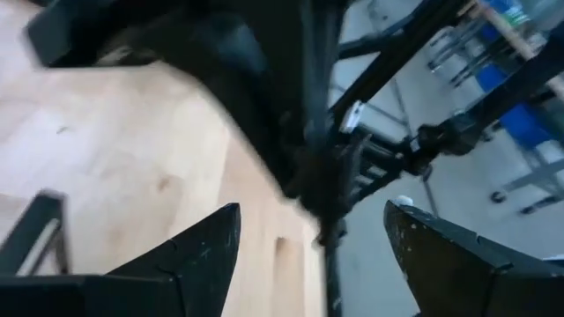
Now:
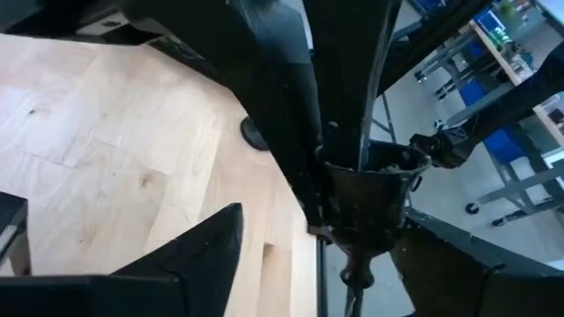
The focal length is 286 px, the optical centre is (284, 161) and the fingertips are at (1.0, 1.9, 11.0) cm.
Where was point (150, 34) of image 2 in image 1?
[150, 59]
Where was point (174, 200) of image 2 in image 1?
[189, 201]
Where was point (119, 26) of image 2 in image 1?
[125, 54]
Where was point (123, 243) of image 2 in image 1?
[147, 241]
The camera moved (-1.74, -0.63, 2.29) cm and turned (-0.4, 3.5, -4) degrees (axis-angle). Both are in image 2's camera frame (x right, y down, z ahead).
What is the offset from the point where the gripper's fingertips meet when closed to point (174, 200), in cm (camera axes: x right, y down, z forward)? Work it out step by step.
Same point in image 1: (189, 201)
Lens distortion: small
Corrected for the turn = (189, 201) rotated by (0.4, -3.5, 4) degrees = (167, 192)
Shift in y = 192 - 200 = -8 px, too small to triangulate
Depth by eye ~ 33.5 cm
Right of the camera = (x - centre x) * depth / focal length = (174 - 284) * 33.5 / 286 = -12.9 cm
Down from the camera = (y - centre y) * depth / focal length = (200 - 161) * 33.5 / 286 = 4.6 cm
From the fingertips = (right, down, depth) - fingertips = (-12.9, 4.6, 33.5) - (1.0, 1.9, 11.0) = (-13.9, 2.7, 22.5) cm
Between the fingers? no
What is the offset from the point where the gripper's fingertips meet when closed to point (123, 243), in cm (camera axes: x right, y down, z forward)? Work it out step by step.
Same point in image 1: (147, 241)
Lens distortion: small
Corrected for the turn = (147, 241) rotated by (0.4, -3.5, 4) degrees = (120, 231)
Shift in y = 231 - 243 = -12 px
Pixels from centre = 231 - 161 = 70 px
Depth = (focal length * move down - pixels from centre * move ahead) / shift = (286 * (-0.63) - 70 * 2.29) / (-12) = (-180.18 - 160.3) / (-12) = -340.48 / (-12) = 28.4 cm
Right of the camera ~ -16.2 cm
Down from the camera ~ 8.2 cm
From the fingertips = (right, down, depth) - fingertips = (-16.2, 8.2, 28.4) - (1.0, 1.9, 11.0) = (-17.2, 6.3, 17.4) cm
Between the fingers? no
